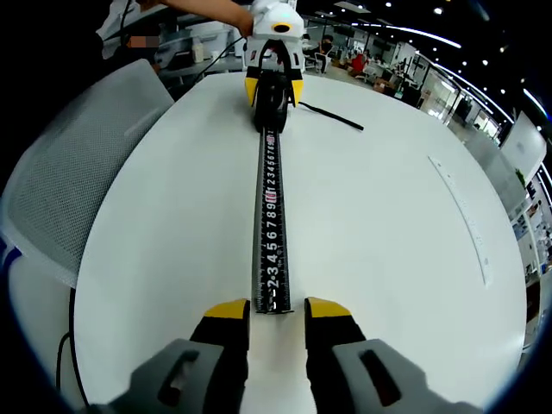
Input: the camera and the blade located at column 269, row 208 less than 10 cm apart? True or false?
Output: false
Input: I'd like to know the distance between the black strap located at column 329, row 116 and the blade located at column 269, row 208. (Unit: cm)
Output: 25.5 cm
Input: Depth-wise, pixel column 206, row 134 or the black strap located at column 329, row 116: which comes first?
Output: pixel column 206, row 134
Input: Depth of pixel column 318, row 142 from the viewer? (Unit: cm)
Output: 24.9 cm
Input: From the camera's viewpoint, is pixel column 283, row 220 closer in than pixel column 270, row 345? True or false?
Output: false
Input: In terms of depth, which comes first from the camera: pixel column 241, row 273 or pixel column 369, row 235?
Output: pixel column 241, row 273
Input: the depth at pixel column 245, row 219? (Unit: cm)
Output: 16.8 cm
